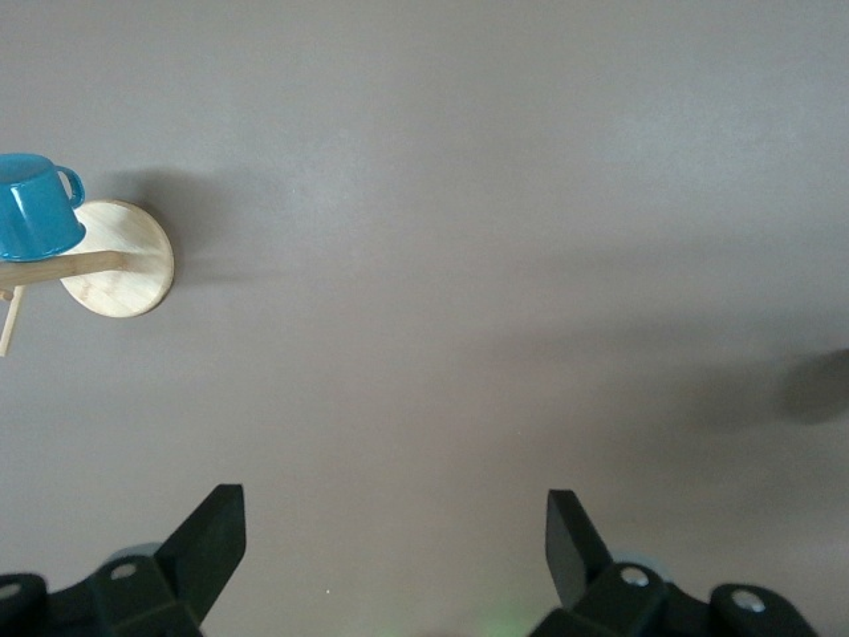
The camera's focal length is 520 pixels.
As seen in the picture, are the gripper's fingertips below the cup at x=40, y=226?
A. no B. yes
B.
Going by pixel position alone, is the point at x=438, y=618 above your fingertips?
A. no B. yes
A.
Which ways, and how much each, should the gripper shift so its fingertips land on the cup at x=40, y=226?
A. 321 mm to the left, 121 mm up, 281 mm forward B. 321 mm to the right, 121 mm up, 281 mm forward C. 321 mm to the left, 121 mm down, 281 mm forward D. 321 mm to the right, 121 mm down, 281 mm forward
A.
